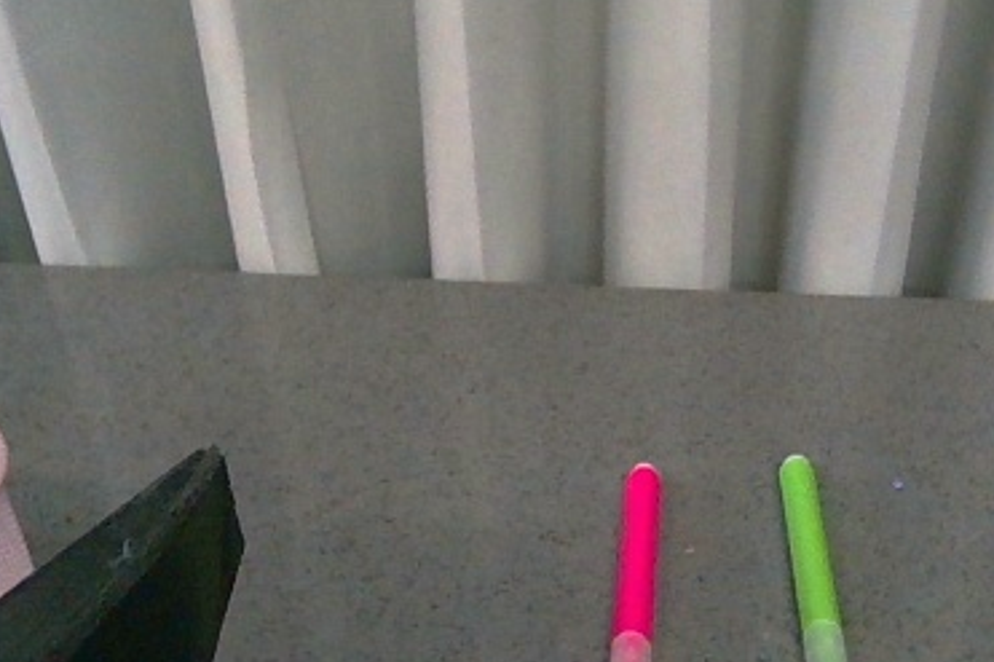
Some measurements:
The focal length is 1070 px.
how far forward must the claw go to be level with the green marker near column 807, row 588 22.5 cm
Along the viewing direction, how far away is the pink pen near column 633, row 593? 42.2 cm
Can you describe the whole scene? A speckled grey surface has two brightly coloured pens or markers lying on it, one pink and one green, towards the right. A dark, pointed gripper finger reaches in from the lower left, with a bit of something pale pink at the left edge. Behind the surface hangs a pale, pleated curtain.
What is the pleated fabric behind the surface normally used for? A curtain like that is normally used to cover a window or screen off part of a room.
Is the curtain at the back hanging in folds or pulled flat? It is hanging in folds.
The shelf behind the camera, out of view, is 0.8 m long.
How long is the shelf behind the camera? 0.8 m
What would it take, sideways and vertically, for the arm to point at the green marker near column 807, row 588? 8.7 cm right, then 26.2 cm down
